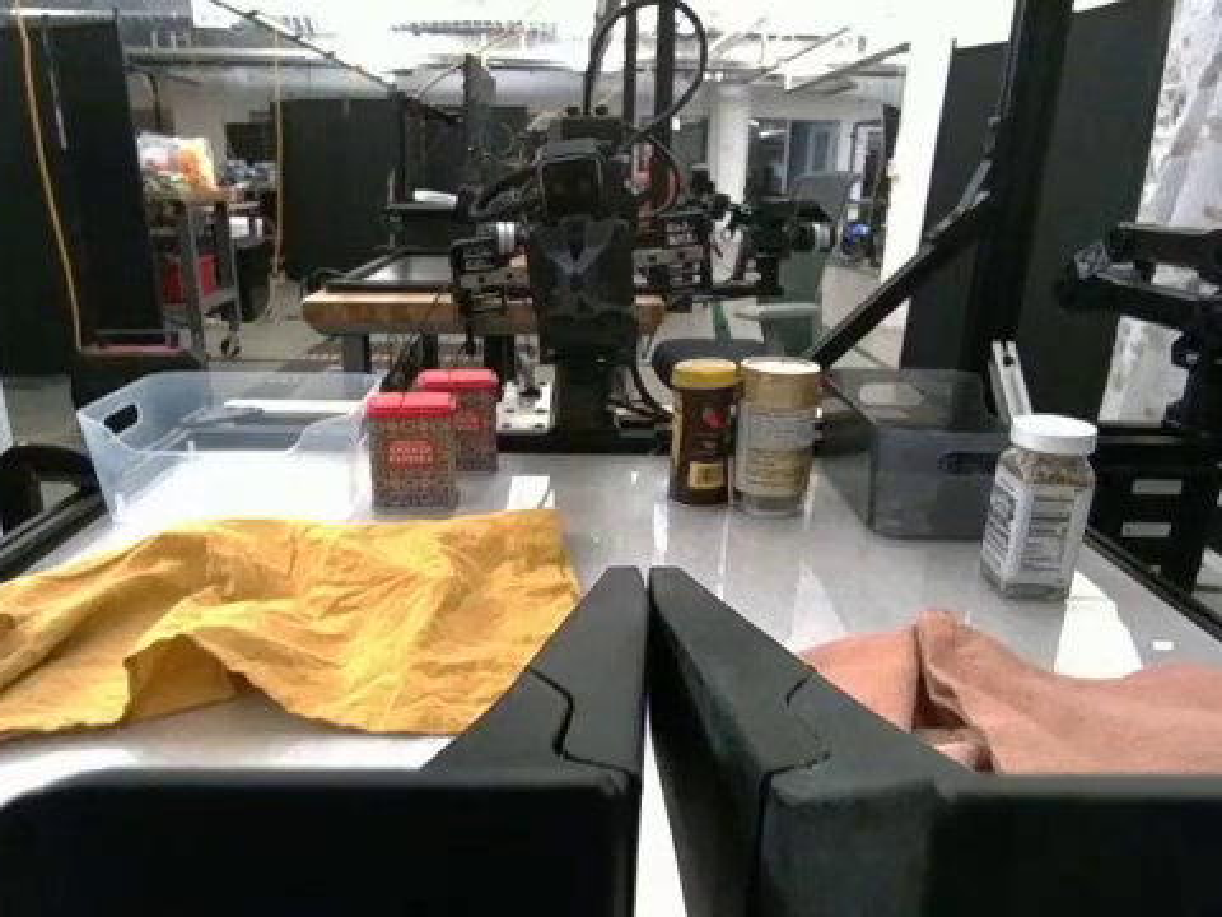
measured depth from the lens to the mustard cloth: 46 cm
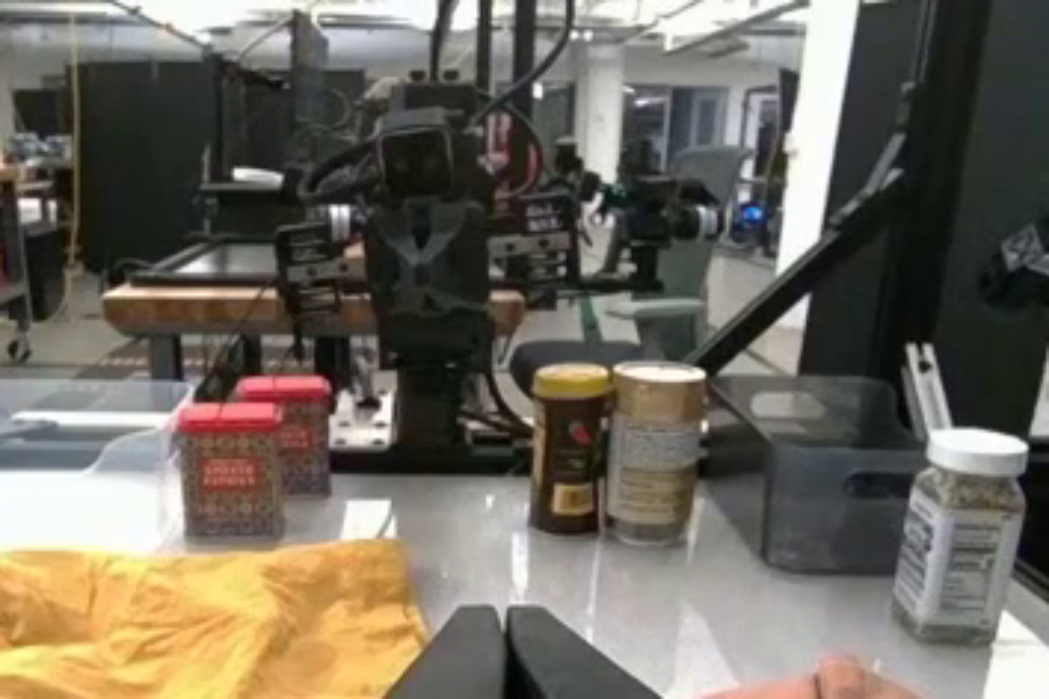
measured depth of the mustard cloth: 46 cm
